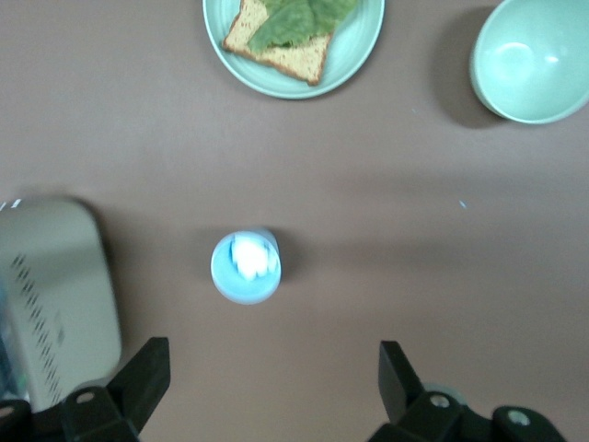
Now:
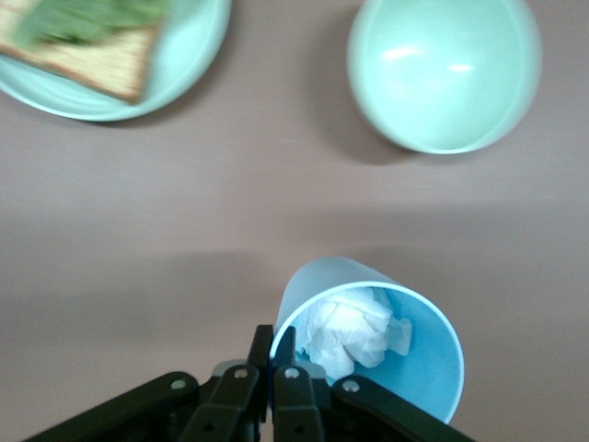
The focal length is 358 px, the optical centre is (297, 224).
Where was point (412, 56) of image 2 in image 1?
[514, 47]
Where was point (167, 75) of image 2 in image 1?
[337, 65]
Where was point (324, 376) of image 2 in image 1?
moved
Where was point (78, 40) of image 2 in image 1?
[289, 45]
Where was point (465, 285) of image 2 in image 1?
[536, 219]
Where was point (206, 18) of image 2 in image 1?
[366, 24]
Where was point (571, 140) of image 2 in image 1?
out of view
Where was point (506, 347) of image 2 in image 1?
[563, 265]
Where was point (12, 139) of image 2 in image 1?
[233, 109]
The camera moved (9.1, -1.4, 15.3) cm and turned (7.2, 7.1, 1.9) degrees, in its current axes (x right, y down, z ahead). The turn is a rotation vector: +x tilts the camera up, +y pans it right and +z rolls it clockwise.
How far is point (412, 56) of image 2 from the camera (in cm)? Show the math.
In image 1: (514, 47)
Lens distortion: small
Without the rotation = (514, 47) rotated by (-7.2, -7.1, -1.9) degrees = (444, 103)
Disparity in y = 103 - 56 = 47 px
Pixels from centre = 103 - 224 = -121 px
Depth = (focal length × move down - pixels from centre × move ahead) / disparity = (358 × (-1.4) - (-121) × 15.3) / 47 = (-501.2 - (-1851.3)) / 47 = 1350.1 / 47 = 28.7 cm
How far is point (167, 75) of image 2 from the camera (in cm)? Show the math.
In image 1: (337, 65)
Lens distortion: small
Without the rotation = (337, 65) rotated by (-7.2, -7.1, -1.9) degrees = (287, 117)
Disparity in x = 287 - 167 = 120 px
Pixels from centre = 287 - 297 = -10 px
Depth = (focal length × move right - pixels from centre × move ahead) / disparity = (358 × 9.1 - (-10) × 15.3) / 120 = (3257.8 - (-153)) / 120 = 3410.8 / 120 = 28.4 cm
